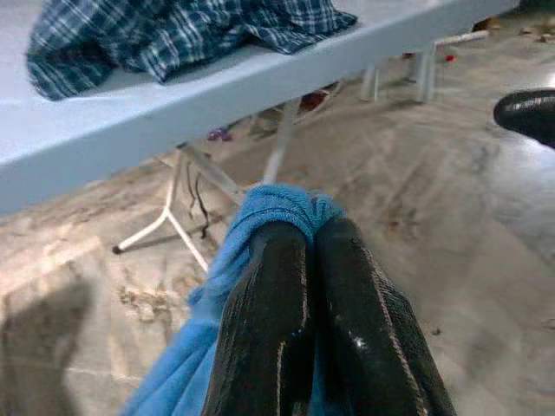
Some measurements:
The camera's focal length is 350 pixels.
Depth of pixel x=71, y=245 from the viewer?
~46.4 inches

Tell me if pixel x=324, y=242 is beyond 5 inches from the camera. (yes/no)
no

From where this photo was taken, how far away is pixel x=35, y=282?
~42.3 inches

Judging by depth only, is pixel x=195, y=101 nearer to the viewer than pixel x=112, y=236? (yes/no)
yes

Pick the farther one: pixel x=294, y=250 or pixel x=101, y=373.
pixel x=101, y=373

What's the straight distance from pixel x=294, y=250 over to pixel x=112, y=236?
~49.8 inches

